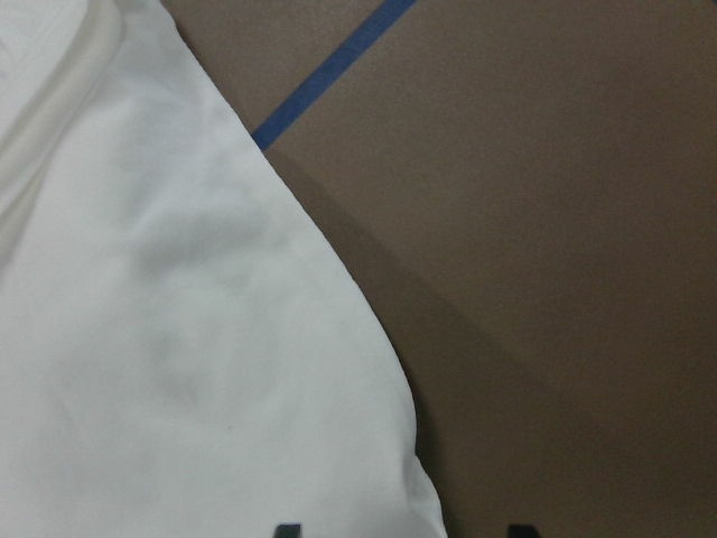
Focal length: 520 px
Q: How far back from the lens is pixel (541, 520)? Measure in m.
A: Roughly 0.181 metres.
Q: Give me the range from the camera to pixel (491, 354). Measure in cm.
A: I'd estimate 19.1 centimetres.
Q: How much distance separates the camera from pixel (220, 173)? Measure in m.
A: Approximately 0.214 metres.
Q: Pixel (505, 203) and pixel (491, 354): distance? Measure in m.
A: roughly 0.057 metres
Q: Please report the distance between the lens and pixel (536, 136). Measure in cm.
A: 19.6 centimetres or so.
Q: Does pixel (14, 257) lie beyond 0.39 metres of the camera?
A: No
